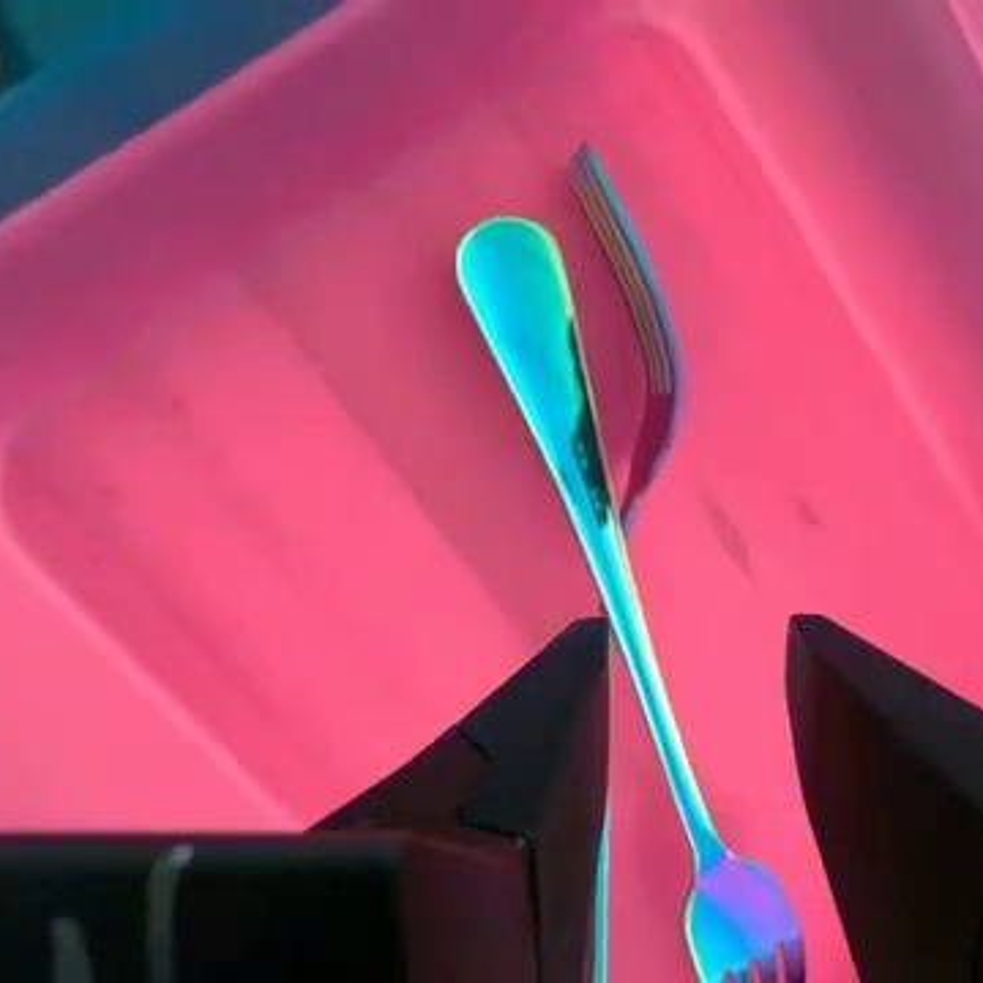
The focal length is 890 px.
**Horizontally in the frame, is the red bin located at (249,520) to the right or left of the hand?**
Left.

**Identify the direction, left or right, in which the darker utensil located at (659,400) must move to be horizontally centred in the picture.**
Left.

